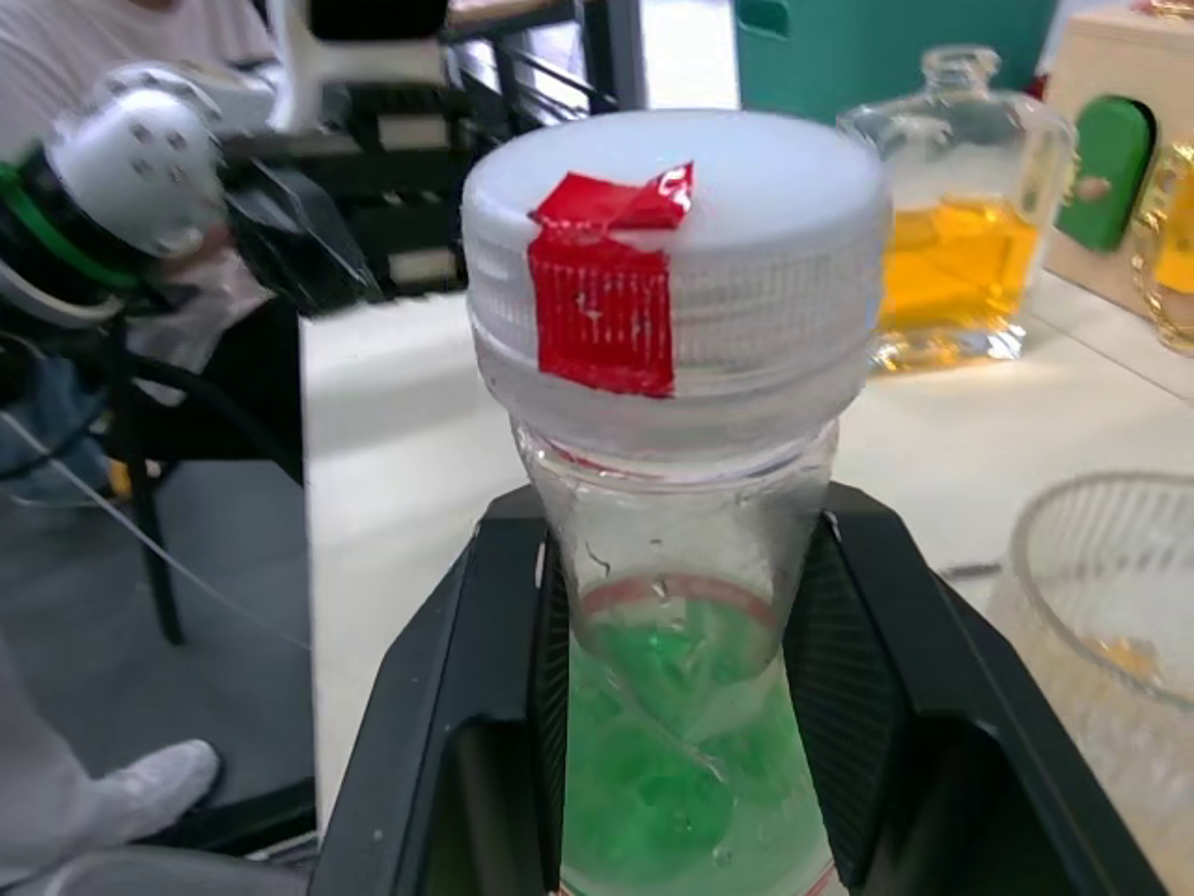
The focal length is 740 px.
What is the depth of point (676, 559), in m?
0.072
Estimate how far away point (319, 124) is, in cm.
19.5
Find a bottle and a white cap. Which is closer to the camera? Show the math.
Bottle: at (976, 157), depth ≈ 31.4 cm
White cap: at (773, 252), depth ≈ 5.5 cm
Comparison: 5.5 < 31.4
Answer: white cap
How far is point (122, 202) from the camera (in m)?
0.253
